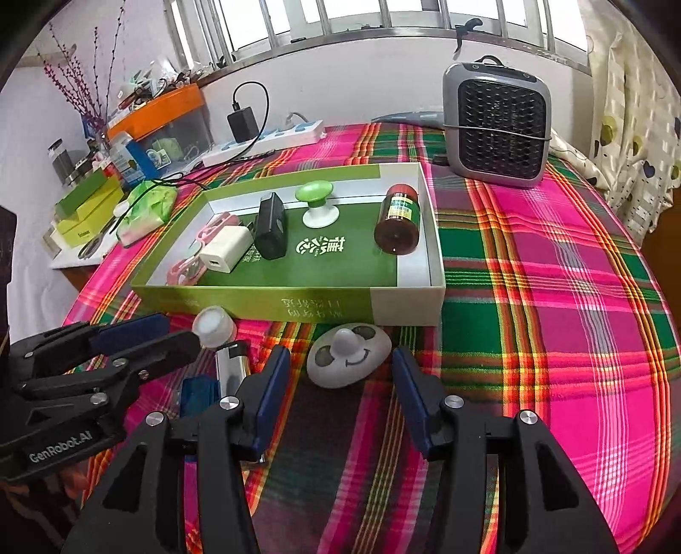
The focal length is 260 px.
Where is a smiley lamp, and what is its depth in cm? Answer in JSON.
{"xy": [349, 356], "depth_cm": 12.0}
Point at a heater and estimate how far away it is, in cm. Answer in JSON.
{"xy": [496, 124], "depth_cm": 18.2}
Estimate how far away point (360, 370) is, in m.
0.117
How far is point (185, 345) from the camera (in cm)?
11.6
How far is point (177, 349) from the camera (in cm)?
11.1
